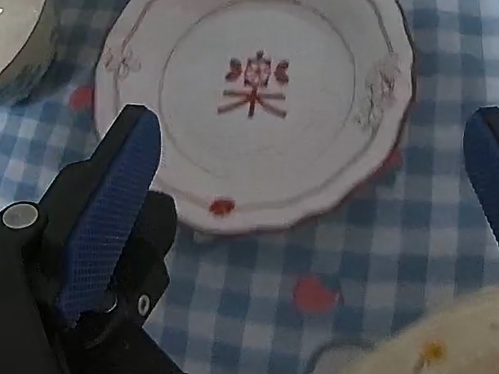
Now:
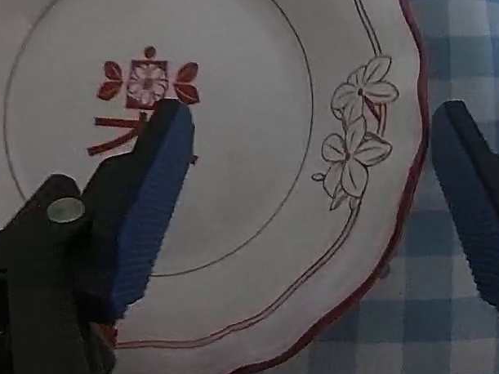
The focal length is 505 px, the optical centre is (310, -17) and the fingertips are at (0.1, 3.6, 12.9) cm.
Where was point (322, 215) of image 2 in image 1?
[357, 135]
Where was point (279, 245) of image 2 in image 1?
[332, 154]
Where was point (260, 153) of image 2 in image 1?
[323, 110]
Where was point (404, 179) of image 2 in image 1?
[401, 115]
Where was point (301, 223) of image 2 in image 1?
[345, 140]
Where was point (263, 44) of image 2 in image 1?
[328, 51]
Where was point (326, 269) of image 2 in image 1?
[357, 162]
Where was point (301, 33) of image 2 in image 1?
[350, 46]
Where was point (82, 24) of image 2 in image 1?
[215, 36]
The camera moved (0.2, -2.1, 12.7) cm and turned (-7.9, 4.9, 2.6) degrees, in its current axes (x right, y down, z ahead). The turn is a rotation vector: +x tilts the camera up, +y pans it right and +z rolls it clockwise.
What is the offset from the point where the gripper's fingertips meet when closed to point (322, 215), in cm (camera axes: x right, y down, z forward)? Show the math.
In image 1: (357, 135)
Lens distortion: large, but it mostly cancels out here
With the camera's turn undone = (357, 135) rotated by (7.9, -4.9, -2.6) degrees = (318, 60)
Parallax in y = 60 - 215 = -155 px
Pixels from centre = 60 - (-17) = 77 px
Depth = (focal length * move down - pixels from centre * move ahead) / parallax = (505 * (-2.1) - 77 * 12.7) / (-155) = (-1060.5 - 977.9) / (-155) = -2038.4 / (-155) = 13.2 cm
Right of the camera: about 0.3 cm
Down from the camera: about 6.6 cm
Offset = (right, down, depth) - fingertips = (0.3, 6.6, 13.2) - (0.1, 3.6, 12.9) = (0.2, 3.0, 0.3) cm
Is that point where the fingertips would close? no
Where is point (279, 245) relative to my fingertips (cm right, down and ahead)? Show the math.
In image 1: (332, 154)
Lens distortion: too large to triangulate
Estimated depth: about 12.7 cm
Right of the camera: about -0.9 cm
Down from the camera: about 7.3 cm
Offset = (right, down, depth) - fingertips = (-0.9, 7.3, 12.7) - (0.1, 3.6, 12.9) = (-1.0, 3.7, -0.2) cm
Is that point where the fingertips would close? no
